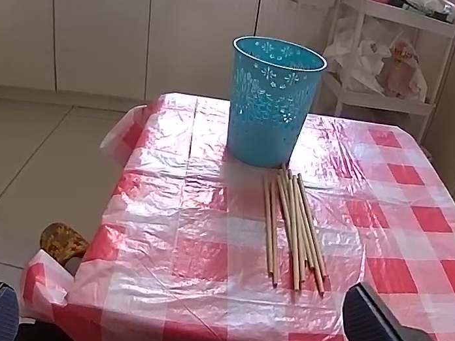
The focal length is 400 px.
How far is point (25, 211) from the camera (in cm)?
106.7
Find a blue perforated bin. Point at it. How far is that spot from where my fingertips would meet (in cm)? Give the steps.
Where the fingertips would meet: pixel (177, 278), depth ≈ 13.1 cm
Blue perforated bin: pixel (277, 77), depth ≈ 48.2 cm
Forward = object depth - fingertip depth = 48.2 - 13.1 = 35.1 cm
Right of the fingertips ≈ 12.4 cm
Down from the fingertips ≈ -15.4 cm
Distance = sqrt(forward^2 + right^2 + down^2) = sqrt(35.1^2 + 12.4^2 + (-15.4)^2) = 40.3 cm
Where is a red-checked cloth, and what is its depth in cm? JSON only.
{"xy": [172, 309], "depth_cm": 34.7}
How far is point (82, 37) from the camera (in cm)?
139.9
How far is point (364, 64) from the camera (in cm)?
106.6
